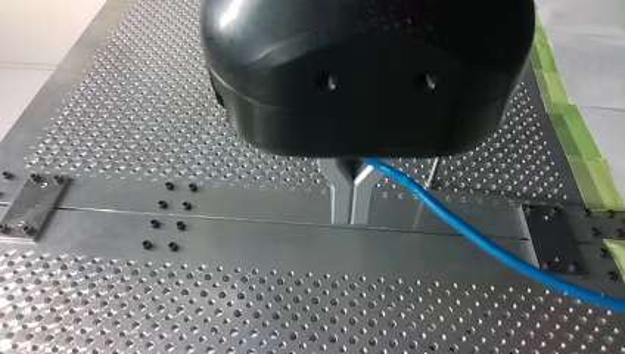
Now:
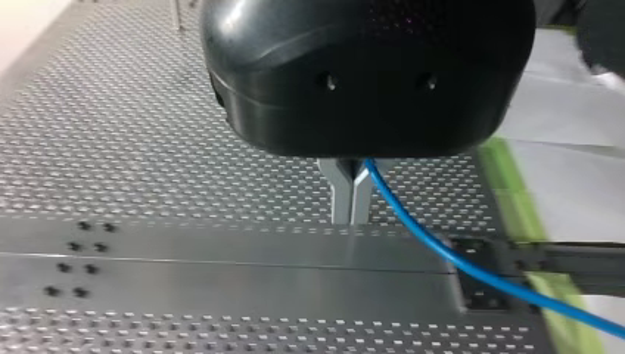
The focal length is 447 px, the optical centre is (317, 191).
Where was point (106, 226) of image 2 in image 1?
[191, 187]
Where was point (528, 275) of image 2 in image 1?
[605, 242]
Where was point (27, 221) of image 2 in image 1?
[119, 181]
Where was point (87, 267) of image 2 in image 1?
[178, 224]
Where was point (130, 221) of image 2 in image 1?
[212, 183]
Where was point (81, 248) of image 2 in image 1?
[170, 207]
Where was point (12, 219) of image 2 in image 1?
[106, 178]
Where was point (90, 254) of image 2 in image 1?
[178, 212]
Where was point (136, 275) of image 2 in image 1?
[222, 232]
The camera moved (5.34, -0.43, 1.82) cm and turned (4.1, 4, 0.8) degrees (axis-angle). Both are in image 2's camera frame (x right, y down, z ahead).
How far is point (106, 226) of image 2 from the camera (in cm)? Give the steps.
Match in image 1: (191, 187)
Lens distortion: small
Without the rotation = (191, 187) rotated by (-4.1, -4, -0.8) degrees = (156, 221)
Disparity in x = 156 − 106 = 50 px
Pixels from centre = 156 − 317 = -161 px
Depth = (focal length × move right − pixels from centre × move ahead) ÷ disparity = (447 × 5.34 − (-161) × 1.82) ÷ 50 = (2386.98 − (-293.02)) ÷ 50 = 2680 ÷ 50 = 53.6 cm
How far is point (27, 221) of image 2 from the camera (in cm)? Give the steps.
Match in image 1: (119, 181)
Lens distortion: small
Without the rotation = (119, 181) rotated by (-4.1, -4, -0.8) degrees = (80, 216)
Disparity in x = 80 − 27 = 53 px
Pixels from centre = 80 − 317 = -237 px
Depth = (focal length × move right − pixels from centre × move ahead) ÷ disparity = (447 × 5.34 − (-237) × 1.82) ÷ 53 = (2386.98 − (-431.34)) ÷ 53 = 2818.32 ÷ 53 = 53.2 cm
